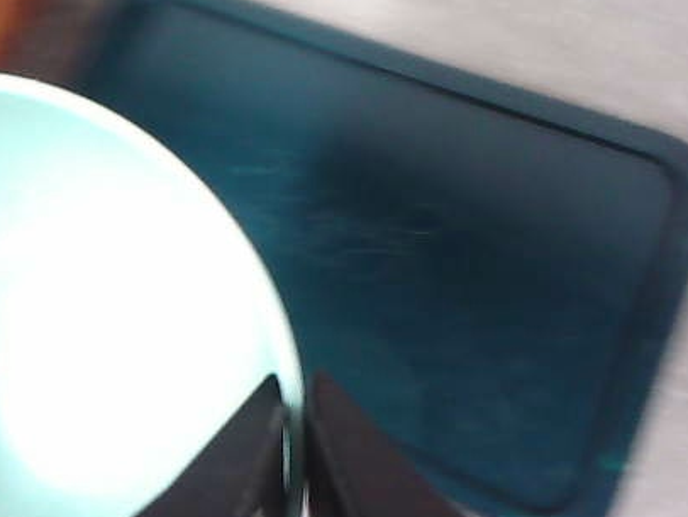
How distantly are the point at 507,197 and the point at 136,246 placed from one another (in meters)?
0.189

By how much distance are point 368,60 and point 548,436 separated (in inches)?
6.54

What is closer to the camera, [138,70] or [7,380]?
[7,380]

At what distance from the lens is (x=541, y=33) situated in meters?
0.322

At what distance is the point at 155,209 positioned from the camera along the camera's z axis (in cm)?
14.7

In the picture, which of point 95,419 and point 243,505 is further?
point 95,419

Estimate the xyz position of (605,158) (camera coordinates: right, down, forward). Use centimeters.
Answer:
(10.2, -4.0, 30.7)

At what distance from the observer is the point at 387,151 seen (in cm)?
31.9

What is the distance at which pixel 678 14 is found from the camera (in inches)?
12.45

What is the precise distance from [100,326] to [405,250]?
0.167 metres

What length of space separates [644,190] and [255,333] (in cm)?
21.6

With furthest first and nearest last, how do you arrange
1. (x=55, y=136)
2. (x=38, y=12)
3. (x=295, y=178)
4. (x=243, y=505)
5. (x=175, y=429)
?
1. (x=38, y=12)
2. (x=295, y=178)
3. (x=175, y=429)
4. (x=55, y=136)
5. (x=243, y=505)

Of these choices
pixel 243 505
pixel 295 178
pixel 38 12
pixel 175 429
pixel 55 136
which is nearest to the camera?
pixel 243 505

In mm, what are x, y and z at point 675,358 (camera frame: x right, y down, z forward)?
(122, 37, 295)

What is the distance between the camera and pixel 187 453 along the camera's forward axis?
161mm

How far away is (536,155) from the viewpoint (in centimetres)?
31.1

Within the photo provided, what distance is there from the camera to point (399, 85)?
1.059ft

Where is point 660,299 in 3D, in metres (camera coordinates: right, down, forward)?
(0.117, 0.015, 0.294)

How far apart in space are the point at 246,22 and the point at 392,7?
0.065 metres

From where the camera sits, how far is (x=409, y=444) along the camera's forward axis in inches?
11.73

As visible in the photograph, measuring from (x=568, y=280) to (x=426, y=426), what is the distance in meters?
0.078

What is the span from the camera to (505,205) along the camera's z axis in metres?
0.309
